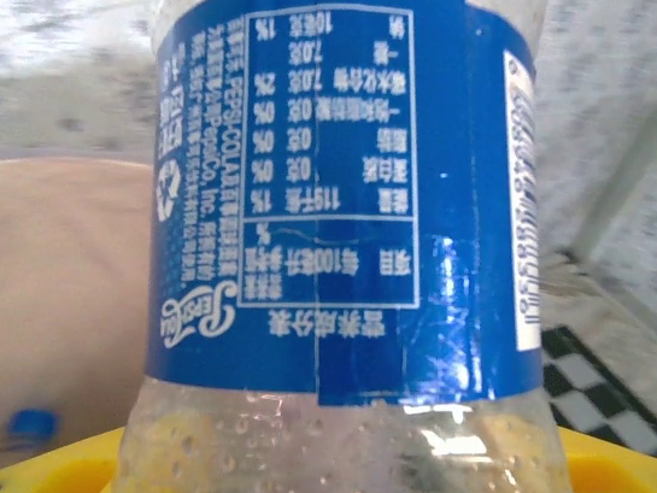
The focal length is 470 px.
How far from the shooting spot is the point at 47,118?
1.064 feet

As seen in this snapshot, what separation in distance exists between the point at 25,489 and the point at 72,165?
0.761 ft

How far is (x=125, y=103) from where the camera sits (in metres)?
0.342

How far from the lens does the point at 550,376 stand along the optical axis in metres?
0.516

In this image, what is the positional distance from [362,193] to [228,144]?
0.018m

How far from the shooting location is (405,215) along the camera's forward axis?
2.24 inches

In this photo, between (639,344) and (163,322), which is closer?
(163,322)

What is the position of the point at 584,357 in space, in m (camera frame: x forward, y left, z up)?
(0.544, -0.298, -0.129)

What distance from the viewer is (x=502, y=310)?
6.2 cm

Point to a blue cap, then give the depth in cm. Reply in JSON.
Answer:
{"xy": [30, 427], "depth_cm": 32.0}

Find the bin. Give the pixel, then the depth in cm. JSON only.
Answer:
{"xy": [21, 294], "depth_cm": 28.6}

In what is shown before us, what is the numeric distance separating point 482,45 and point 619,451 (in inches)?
2.45

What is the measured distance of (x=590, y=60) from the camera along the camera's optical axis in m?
0.538

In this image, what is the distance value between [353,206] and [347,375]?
20 mm

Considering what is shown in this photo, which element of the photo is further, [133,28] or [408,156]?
[133,28]

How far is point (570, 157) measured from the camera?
644mm

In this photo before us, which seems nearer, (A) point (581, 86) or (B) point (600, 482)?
(B) point (600, 482)

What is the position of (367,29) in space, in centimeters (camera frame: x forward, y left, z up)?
(5.9, -0.5, 2.7)

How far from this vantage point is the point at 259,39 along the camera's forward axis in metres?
0.060
